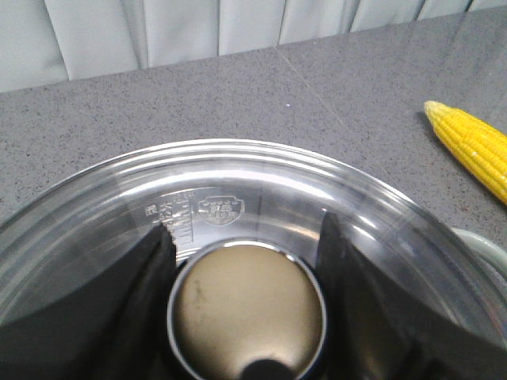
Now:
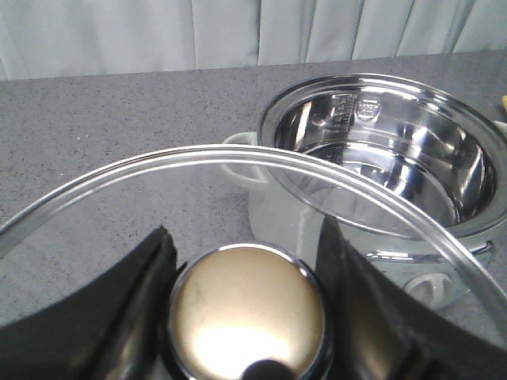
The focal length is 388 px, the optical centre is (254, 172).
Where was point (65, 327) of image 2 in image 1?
on the gripper
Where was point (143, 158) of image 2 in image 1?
moved
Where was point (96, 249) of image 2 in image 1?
out of view
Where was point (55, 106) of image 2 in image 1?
out of view
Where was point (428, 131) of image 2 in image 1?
hidden
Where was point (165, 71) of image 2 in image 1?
out of view
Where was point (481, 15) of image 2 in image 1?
out of view
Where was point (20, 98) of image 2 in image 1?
out of view
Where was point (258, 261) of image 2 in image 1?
moved
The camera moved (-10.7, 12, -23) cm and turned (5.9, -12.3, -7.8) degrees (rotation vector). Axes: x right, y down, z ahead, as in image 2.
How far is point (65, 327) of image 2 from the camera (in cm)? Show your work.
Same point in image 1: it moves with the camera, so can't triangulate
Depth by eye ≈ 7.0 cm
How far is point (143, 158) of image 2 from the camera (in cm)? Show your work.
Same point in image 1: it moved, so can't triangulate
Depth by eye ≈ 19.5 cm
